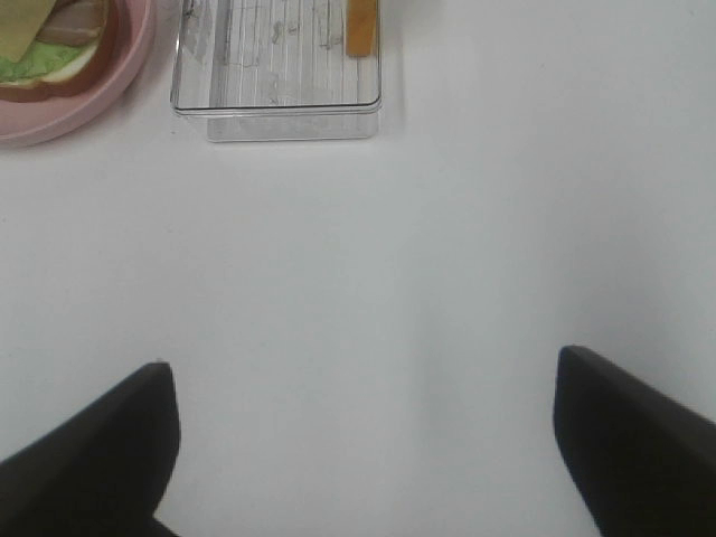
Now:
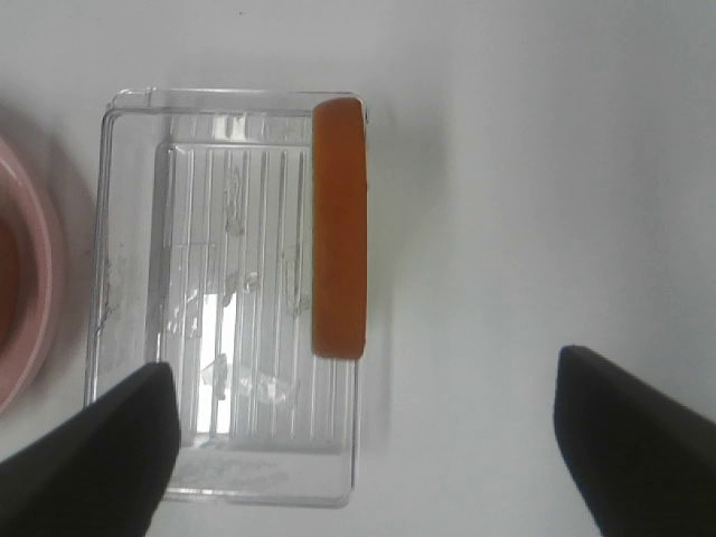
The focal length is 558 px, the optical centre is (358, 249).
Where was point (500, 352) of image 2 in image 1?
[490, 60]
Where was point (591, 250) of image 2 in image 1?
out of view
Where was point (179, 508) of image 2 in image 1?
[239, 187]
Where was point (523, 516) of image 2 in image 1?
[520, 172]
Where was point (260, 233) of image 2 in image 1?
out of view
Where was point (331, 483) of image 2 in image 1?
[362, 161]
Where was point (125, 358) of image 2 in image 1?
[201, 58]
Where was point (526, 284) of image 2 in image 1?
[505, 14]
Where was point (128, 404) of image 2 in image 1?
on the gripper
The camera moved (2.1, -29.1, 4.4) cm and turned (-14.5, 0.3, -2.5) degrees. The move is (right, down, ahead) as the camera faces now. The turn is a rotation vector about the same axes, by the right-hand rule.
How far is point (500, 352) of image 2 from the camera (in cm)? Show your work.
Same point in image 1: (490, 60)
Lens distortion: small
Without the rotation = (490, 60) rotated by (14.5, -0.3, 2.5) degrees = (516, -109)
Shift in y = -109 - 352 = -461 px
Pixels from centre = -109 - 249 = -358 px
Depth = (focal length × move down - pixels from centre × move ahead) / shift = (558 × (-29.1) - (-358) × 4.4) / (-461) = (-16237.8 - (-1575.2)) / (-461) = -14662.6 / (-461) = 31.8 cm
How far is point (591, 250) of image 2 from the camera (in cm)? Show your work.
Same point in image 1: out of view, so can't triangulate
Depth ≈ 32.3 cm
